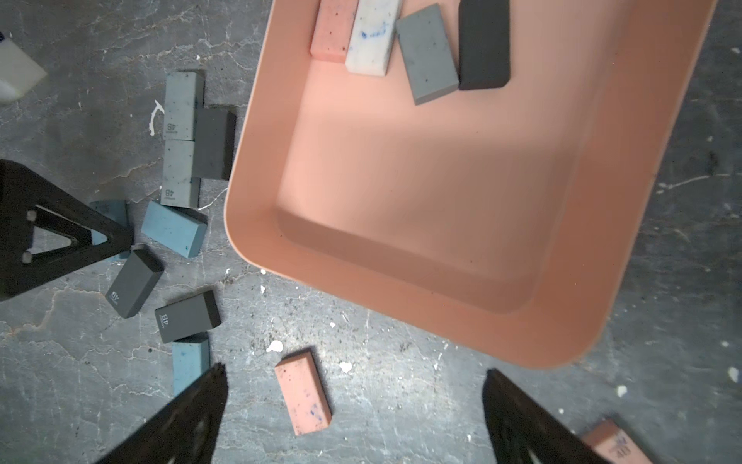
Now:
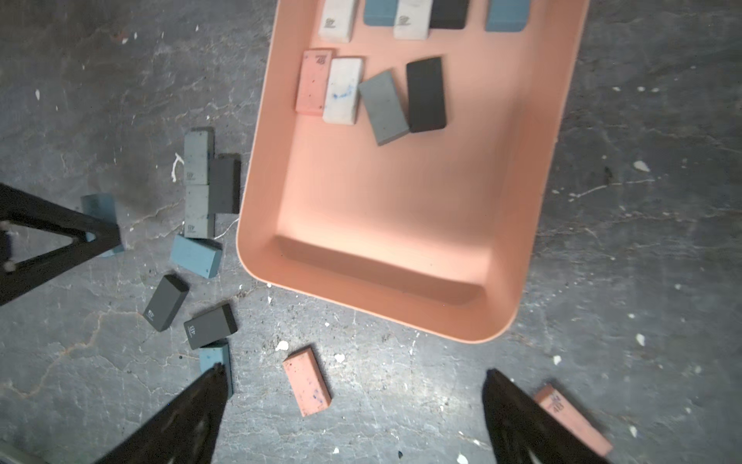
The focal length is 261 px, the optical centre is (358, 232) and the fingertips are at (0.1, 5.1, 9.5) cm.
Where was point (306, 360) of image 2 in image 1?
[304, 367]
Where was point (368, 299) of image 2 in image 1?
[387, 299]
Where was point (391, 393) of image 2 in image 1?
[407, 414]
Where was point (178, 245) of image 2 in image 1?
[152, 214]
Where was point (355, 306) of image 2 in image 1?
[369, 306]
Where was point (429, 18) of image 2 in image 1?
out of view
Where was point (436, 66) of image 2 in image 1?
[502, 1]
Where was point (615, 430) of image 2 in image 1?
out of view
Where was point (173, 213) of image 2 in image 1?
[149, 174]
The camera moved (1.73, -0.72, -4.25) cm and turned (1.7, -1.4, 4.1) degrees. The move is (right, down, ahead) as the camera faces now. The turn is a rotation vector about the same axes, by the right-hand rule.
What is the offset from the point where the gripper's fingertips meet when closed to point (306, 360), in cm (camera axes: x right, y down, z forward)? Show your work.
Match in image 1: (304, 367)
Lens distortion: small
Without the rotation = (304, 367) rotated by (-1.7, 1.4, -4.1) degrees = (320, 380)
Shift in y = 380 - 360 = 20 px
Pixels from centre = 380 - 232 = 148 px
Depth = (focal length · move down - pixels from centre · move ahead) / shift = (261 · (-0.72) - 148 · (-4.25)) / 20 = (-187.92 - (-629)) / 20 = 441.08 / 20 = 22.1 cm
Right of the camera ≈ -4.4 cm
Down from the camera ≈ 10.1 cm
From the fingertips = (right, down, depth) - fingertips = (-4.4, 10.1, 22.1) - (0.1, 5.1, 9.5) = (-4.5, 5.0, 12.6) cm
Is that point where the fingertips would close? no
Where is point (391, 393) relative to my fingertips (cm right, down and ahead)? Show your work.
Match in image 1: (407, 414)
Lens distortion: small
Without the rotation = (407, 414) rotated by (-1.7, 1.4, -4.1) degrees = (428, 422)
Shift in x = 428 - 391 = 37 px
Pixels from centre = 428 - 358 = 70 px
Depth = (focal length · move right - pixels from centre · move ahead) / shift = (261 · 1.73 - 70 · (-4.25)) / 37 = (451.53 - (-297.5)) / 37 = 749.03 / 37 = 20.2 cm
Right of the camera ≈ 2.6 cm
Down from the camera ≈ 11.6 cm
From the fingertips = (right, down, depth) - fingertips = (2.6, 11.6, 20.2) - (0.1, 5.1, 9.5) = (2.5, 6.5, 10.7) cm
Is that point where the fingertips would close? no
